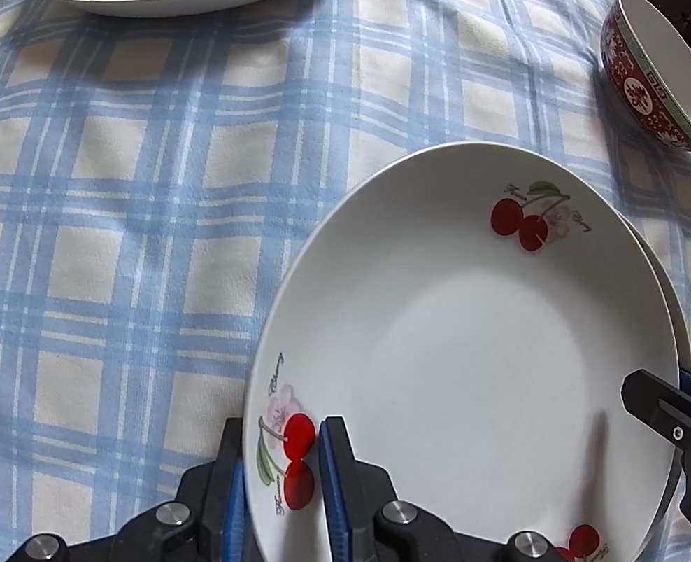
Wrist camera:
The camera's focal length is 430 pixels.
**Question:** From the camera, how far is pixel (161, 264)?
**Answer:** Around 145 mm.

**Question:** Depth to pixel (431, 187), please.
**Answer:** It's 139 mm away.

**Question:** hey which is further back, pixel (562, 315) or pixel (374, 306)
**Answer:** Pixel (562, 315) is the farther one.

